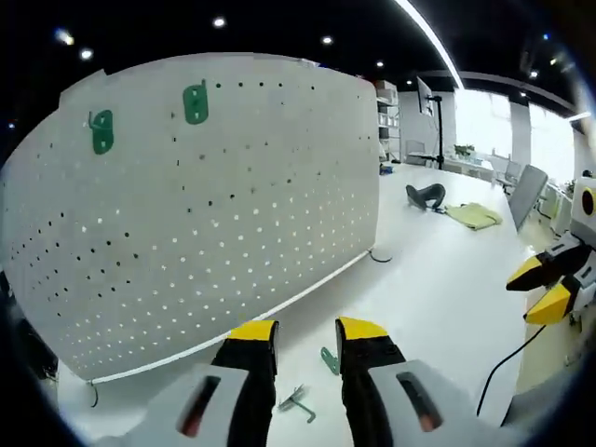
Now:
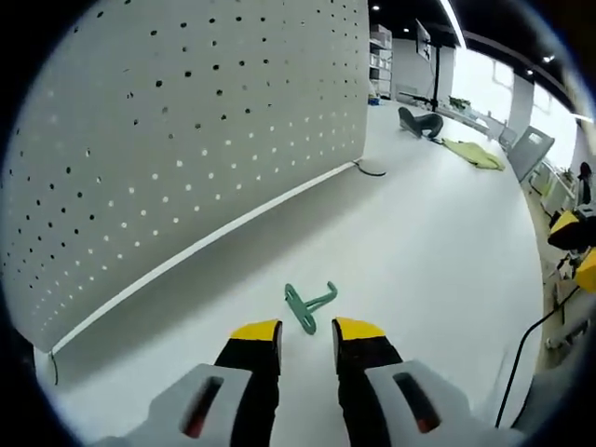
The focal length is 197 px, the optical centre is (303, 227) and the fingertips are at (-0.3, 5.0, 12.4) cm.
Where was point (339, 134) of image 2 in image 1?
[353, 224]
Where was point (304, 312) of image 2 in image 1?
[333, 363]
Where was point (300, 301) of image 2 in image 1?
[332, 357]
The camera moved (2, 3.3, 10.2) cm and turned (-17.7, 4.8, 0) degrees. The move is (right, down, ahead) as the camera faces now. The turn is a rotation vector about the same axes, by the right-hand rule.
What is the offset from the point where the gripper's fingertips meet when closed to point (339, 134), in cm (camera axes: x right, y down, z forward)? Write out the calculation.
Same point in image 1: (353, 224)
Lens distortion: too large to triangulate
Estimated depth ≈ 26.9 cm
Right of the camera ≈ 5.4 cm
Down from the camera ≈ -14.0 cm
From the fingertips = (right, down, depth) - fingertips = (5.4, -14.0, 26.9) - (-0.3, 5.0, 12.4) = (5.7, -19.0, 14.5) cm
Between the fingers? no
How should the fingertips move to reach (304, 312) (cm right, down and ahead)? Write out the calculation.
Same point in image 1: (333, 363)
Lens distortion: too large to triangulate
Estimated depth ≈ 14.4 cm
Right of the camera ≈ 0.1 cm
Down from the camera ≈ 6.6 cm
From the fingertips = (right, down, depth) - fingertips = (0.1, 6.6, 14.4) - (-0.3, 5.0, 12.4) = (0.4, 1.6, 2.0) cm
Between the fingers? no
